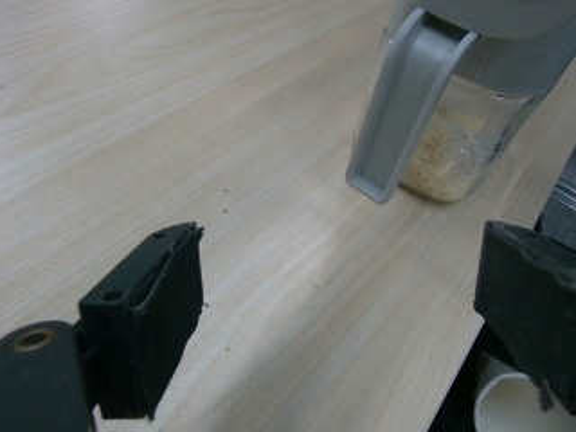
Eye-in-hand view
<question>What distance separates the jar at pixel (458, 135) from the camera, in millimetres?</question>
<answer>Somewhere near 166 millimetres.</answer>
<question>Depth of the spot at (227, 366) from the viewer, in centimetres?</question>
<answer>The spot at (227, 366) sits about 14.2 centimetres away.</answer>
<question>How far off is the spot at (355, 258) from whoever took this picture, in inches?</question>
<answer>6.9 inches from the camera.</answer>
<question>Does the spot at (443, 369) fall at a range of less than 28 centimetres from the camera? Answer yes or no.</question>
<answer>yes</answer>
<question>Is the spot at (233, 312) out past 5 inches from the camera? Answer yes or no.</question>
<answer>yes</answer>
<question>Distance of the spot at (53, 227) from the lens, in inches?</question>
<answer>The camera is 6.7 inches from the spot at (53, 227).</answer>
